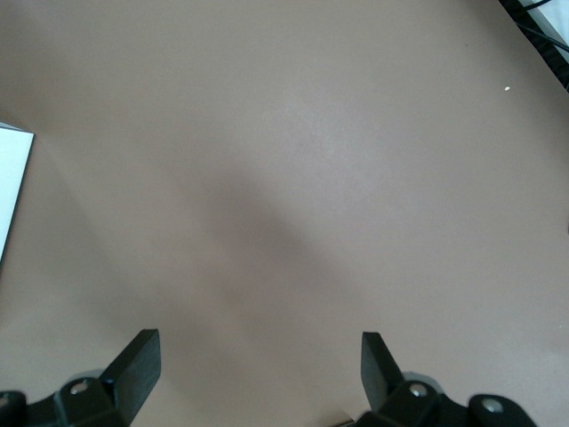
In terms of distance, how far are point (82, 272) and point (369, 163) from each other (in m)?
0.46

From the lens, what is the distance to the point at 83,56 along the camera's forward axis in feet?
1.59

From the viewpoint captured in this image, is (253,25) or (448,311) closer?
(253,25)

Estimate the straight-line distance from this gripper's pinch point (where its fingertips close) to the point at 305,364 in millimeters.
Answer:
399

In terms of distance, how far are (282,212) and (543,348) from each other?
43.4cm

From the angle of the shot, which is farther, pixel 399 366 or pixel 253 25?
pixel 399 366

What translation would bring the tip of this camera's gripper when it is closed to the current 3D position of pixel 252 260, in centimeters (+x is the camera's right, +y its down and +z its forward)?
(-4.0, 0.7, 34.4)

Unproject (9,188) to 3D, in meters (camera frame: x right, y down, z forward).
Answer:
(-0.401, -0.039, 0.492)

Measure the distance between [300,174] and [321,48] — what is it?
17.4 centimetres

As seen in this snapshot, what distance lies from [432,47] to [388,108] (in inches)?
3.85

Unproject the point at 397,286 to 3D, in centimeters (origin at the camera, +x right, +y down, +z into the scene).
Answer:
(16.2, 10.5, 50.1)

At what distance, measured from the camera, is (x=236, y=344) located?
20.68 inches

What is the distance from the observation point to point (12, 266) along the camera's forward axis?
1.735ft

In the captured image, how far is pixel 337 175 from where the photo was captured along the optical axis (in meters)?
0.49

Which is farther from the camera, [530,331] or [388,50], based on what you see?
[530,331]

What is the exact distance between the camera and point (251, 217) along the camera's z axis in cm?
50.0

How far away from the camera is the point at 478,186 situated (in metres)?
0.48

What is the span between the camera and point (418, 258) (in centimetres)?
49.5

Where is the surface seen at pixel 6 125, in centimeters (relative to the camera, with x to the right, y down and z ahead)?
(-37.8, -12.0, 46.0)

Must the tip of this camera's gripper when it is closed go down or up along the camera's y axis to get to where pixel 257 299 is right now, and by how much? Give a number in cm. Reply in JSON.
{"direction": "down", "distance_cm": 6.6}

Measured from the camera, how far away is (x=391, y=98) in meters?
0.47

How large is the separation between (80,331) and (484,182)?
0.65m

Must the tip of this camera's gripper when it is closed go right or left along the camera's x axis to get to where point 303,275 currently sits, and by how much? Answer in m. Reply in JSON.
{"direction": "right", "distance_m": 0.036}

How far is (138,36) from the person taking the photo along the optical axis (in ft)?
1.56

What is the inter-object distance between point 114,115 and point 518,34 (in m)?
0.57
